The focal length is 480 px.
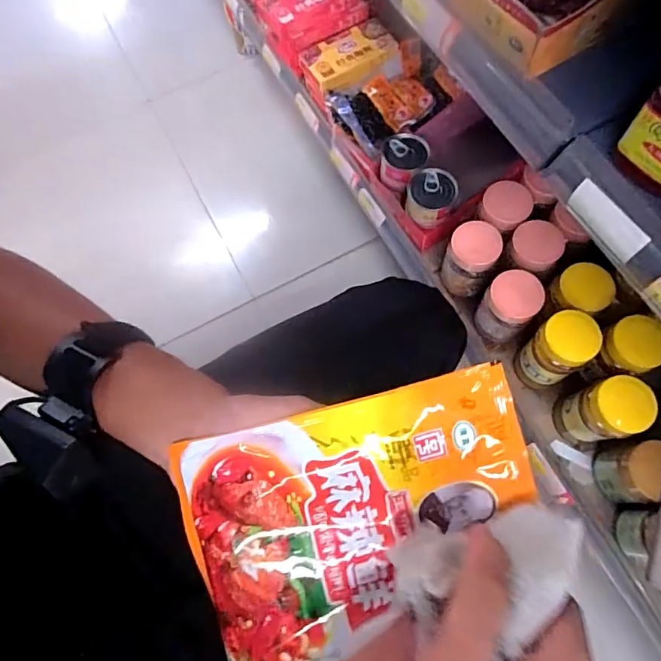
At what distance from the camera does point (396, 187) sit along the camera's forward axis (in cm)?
77.7

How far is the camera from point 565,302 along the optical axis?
625 millimetres

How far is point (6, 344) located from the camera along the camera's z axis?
326mm

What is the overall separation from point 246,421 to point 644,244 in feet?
1.18

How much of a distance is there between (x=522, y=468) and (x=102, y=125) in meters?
1.43

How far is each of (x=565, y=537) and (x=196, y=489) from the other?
18.4 cm

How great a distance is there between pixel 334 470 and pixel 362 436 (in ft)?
0.07

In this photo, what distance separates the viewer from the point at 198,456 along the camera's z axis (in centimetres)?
26.7

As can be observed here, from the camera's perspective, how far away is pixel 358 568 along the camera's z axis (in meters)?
0.25

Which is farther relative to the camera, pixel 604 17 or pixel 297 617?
pixel 604 17

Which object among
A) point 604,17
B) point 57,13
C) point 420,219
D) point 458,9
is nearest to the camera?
point 604,17

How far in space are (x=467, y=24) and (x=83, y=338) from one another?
46.5 centimetres

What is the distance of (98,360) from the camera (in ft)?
0.98

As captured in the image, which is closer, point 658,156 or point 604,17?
point 658,156

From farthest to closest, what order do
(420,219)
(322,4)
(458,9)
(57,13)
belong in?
(57,13) → (322,4) → (420,219) → (458,9)

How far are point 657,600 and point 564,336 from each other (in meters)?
0.38

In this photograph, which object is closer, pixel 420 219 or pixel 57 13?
pixel 420 219

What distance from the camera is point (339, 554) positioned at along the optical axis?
248mm

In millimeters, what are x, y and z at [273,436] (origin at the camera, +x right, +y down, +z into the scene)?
(-29, 57, 258)

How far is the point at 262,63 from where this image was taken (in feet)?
4.24

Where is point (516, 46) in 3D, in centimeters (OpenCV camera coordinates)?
(17.5, -26.5, 44.3)

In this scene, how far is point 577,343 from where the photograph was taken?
0.58 meters

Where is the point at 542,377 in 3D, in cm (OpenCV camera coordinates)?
(30.0, 6.7, 66.2)
